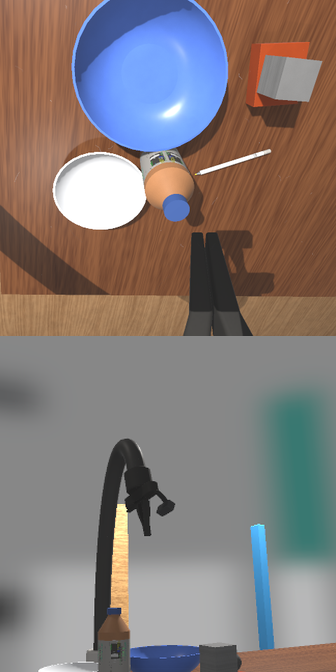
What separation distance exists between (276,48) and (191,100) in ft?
0.44

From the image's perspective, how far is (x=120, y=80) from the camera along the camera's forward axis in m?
0.35

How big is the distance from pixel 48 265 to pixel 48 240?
0.207ft

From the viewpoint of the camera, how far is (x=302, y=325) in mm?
2287

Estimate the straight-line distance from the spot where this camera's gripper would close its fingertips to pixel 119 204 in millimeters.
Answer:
365

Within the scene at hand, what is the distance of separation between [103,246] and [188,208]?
0.886 feet

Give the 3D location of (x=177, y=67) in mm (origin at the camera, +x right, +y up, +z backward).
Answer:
(14, 144, -359)

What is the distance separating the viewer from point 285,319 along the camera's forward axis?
2188 mm

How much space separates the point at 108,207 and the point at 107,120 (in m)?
0.17

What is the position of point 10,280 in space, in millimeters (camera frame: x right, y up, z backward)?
(-303, -218, -487)

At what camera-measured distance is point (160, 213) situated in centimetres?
47.5

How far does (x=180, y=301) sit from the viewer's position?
1.83 meters

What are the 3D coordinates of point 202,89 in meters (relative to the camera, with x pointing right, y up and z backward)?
(0.049, 0.114, -0.361)

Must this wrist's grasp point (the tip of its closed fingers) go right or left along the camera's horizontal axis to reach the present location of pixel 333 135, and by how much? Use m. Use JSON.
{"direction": "right", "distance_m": 0.296}

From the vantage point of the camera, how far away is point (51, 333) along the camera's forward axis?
1.75m

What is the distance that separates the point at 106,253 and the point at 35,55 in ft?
1.18

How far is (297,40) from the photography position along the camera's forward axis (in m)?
0.37

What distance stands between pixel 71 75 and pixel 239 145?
0.29 m

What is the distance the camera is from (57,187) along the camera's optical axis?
39.0cm

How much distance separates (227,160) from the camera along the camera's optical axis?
447mm
